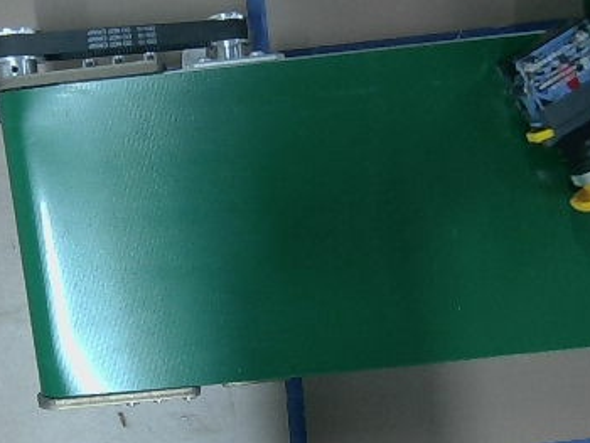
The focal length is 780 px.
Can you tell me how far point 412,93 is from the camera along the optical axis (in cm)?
36.9

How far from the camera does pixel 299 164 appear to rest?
36.7 centimetres

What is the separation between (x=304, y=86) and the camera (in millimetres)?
365

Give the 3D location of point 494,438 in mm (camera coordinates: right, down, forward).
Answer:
(117, 128, 464)

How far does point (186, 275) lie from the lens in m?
0.37

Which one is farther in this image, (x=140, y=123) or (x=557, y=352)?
(x=557, y=352)

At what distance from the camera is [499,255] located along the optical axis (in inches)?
14.93

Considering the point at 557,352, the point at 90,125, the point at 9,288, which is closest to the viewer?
the point at 90,125

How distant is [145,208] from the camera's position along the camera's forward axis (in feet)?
1.19

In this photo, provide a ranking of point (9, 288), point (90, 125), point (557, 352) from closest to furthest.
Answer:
1. point (90, 125)
2. point (9, 288)
3. point (557, 352)

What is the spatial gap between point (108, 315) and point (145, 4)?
0.17m

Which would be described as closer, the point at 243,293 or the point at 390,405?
the point at 243,293

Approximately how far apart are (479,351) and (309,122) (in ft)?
0.45

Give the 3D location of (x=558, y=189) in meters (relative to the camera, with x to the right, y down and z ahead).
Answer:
(0.121, -0.014, 0.380)

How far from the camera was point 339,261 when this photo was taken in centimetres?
37.2

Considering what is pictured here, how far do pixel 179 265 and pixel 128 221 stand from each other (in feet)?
0.10

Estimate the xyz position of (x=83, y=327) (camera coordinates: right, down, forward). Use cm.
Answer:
(-10.1, 5.0, 36.3)

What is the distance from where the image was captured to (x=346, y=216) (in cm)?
37.1

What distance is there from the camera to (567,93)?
0.35 meters

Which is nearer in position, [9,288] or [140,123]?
[140,123]

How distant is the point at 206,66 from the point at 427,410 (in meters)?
0.24

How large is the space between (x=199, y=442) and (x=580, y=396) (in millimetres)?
223
